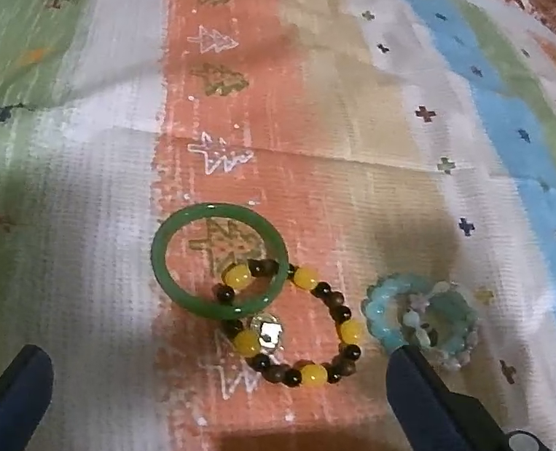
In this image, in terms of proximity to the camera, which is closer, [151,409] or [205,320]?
[151,409]

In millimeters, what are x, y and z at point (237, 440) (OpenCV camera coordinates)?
(-17, 103, 197)

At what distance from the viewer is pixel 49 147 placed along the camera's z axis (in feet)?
0.812

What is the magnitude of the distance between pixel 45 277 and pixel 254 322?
0.372ft

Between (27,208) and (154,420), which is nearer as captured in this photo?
(154,420)

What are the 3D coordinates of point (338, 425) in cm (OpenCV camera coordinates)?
(3.4, 10.4, 21.8)

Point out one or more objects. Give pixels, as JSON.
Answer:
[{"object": "green bangle", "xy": [220, 259]}, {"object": "turquoise bead bracelet", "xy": [420, 317]}, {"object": "yellow-and-brown bead bracelet", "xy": [295, 334]}]

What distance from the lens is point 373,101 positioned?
0.376 meters

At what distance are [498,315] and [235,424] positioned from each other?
0.209 metres

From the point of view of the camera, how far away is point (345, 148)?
1.094 feet

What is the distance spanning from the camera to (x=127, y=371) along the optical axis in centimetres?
19.8

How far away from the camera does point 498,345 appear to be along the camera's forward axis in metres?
0.283

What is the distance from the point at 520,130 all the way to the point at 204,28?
348 mm

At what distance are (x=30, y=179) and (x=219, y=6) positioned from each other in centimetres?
25.7

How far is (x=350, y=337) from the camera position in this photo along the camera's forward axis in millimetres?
248

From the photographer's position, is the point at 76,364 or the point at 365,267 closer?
the point at 76,364

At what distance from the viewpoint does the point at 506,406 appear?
25.4 centimetres

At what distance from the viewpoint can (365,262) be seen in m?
0.285
